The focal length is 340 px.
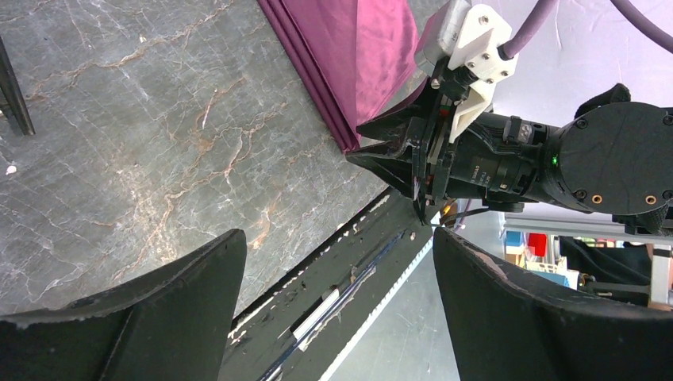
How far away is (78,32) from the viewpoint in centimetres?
19.4

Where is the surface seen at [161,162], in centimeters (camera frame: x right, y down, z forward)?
(-12.2, -2.0, 23.1)

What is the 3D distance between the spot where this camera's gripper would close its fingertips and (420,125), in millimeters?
123

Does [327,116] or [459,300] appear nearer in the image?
[459,300]

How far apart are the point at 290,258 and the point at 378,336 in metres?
0.190

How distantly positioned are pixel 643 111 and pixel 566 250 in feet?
4.761

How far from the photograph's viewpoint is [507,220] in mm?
839

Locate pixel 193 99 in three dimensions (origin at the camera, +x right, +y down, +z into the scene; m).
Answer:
(-0.107, -0.066, 0.246)

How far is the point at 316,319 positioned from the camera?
0.348m

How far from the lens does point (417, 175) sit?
268 millimetres

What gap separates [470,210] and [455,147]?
438 mm

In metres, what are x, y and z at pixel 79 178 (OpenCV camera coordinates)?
(-0.152, -0.007, 0.197)

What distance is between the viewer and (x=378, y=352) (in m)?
0.432

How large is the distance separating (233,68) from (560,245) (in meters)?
1.517

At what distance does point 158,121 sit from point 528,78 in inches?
27.78

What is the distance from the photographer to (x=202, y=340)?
10.2 cm

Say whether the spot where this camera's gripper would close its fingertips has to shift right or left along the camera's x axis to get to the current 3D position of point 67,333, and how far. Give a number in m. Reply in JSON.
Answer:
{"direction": "left", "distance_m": 0.040}

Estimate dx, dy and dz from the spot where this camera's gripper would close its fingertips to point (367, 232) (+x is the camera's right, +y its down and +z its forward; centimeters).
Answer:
(3.2, 3.1, 26.3)

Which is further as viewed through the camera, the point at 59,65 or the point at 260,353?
the point at 260,353

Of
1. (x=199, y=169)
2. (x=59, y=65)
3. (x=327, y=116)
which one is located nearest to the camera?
(x=59, y=65)

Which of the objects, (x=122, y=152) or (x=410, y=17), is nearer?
(x=122, y=152)

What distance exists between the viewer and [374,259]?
0.424 metres

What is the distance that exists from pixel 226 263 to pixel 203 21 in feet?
0.677

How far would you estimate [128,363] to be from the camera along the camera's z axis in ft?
0.221

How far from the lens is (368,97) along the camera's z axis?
403 millimetres

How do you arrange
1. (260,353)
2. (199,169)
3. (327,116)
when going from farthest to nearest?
(327,116) → (260,353) → (199,169)

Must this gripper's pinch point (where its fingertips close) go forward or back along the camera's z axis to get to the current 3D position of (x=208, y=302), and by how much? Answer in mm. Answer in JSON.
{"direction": "back", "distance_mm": 44}
